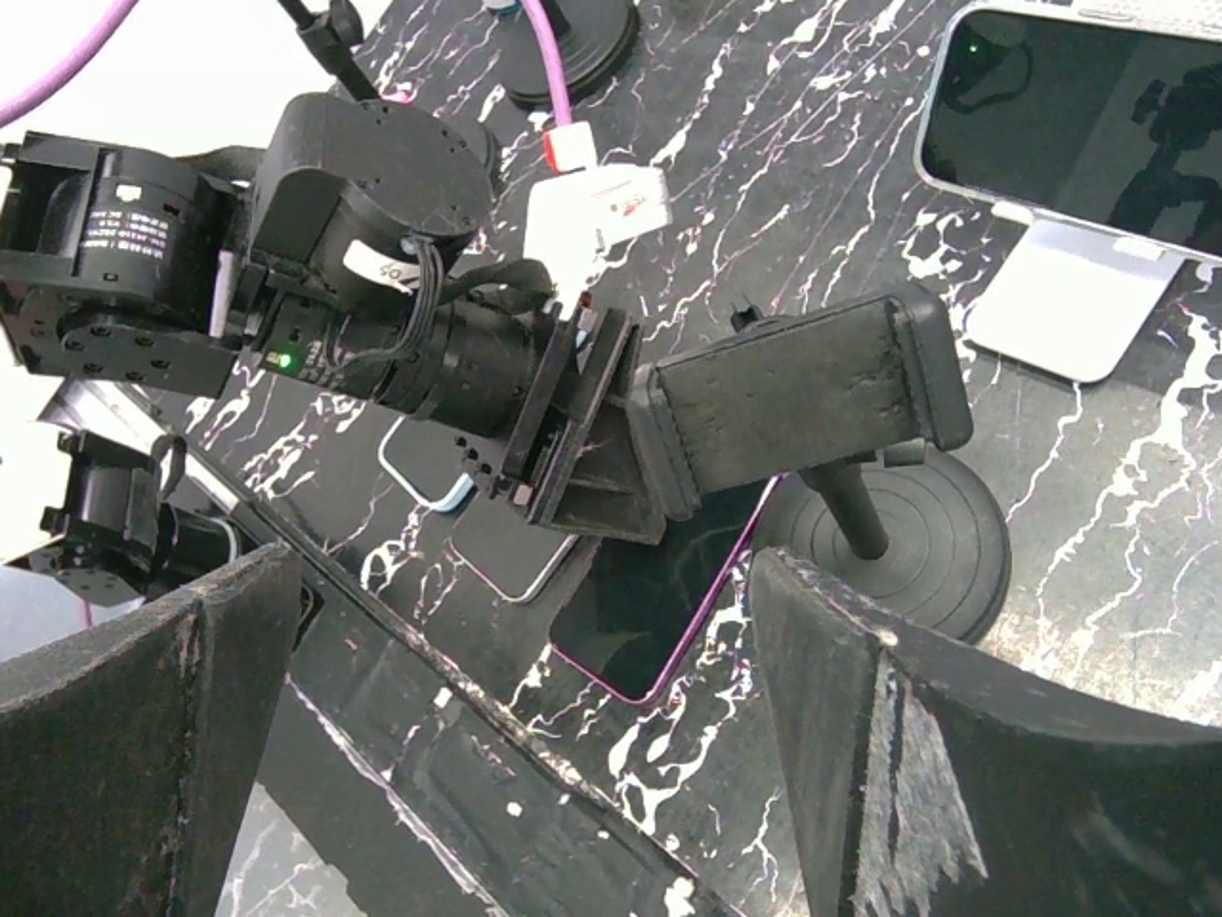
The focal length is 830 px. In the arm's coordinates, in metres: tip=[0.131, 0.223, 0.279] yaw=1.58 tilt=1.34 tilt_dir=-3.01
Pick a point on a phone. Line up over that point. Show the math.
Phone: pixel (1173, 138)
Where the gripper would land: (825, 734)
Offset right in the picture ≈ 0.173 m
Offset up in the picture ≈ 0.189 m
Picture right, in the arm's axes = (cos(yaw), sin(yaw)) = (cos(1.58), sin(1.58)) = (-0.009, 1.000)
Picture up, in the arm's axes = (-sin(yaw), cos(yaw)) = (-1.000, -0.009)
Move = offset right × picture right + offset up × picture up = 0.173 × (-0.009, 1.000) + 0.189 × (-1.000, -0.009) = (-0.191, 0.171) m
Goal = tip + move = (0.131, 0.223) + (-0.191, 0.171) = (-0.060, 0.394) m
Length of the move = √((-0.191)² + 0.171²) = 0.256 m
Already lined up (within 0.02 m)? 0.256 ≥ 0.02, so no
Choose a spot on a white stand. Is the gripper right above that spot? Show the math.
White stand: pixel (1072, 297)
Where the gripper would land: (825, 734)
Offset right in the picture ≈ 0.141 m
Offset up in the picture ≈ 0.184 m
Picture right, in the arm's axes = (cos(yaw), sin(yaw)) = (cos(1.58), sin(1.58)) = (-0.009, 1.000)
Picture up, in the arm's axes = (-sin(yaw), cos(yaw)) = (-1.000, -0.009)
Move = offset right × picture right + offset up × picture up = 0.141 × (-0.009, 1.000) + 0.184 × (-1.000, -0.009) = (-0.185, 0.139) m
Goal = tip + move = (0.131, 0.223) + (-0.185, 0.139) = (-0.054, 0.362) m
Length of the move = √((-0.185)² + 0.139²) = 0.231 m
Lined up (within 0.02 m)? 0.231 ≥ 0.02, so no
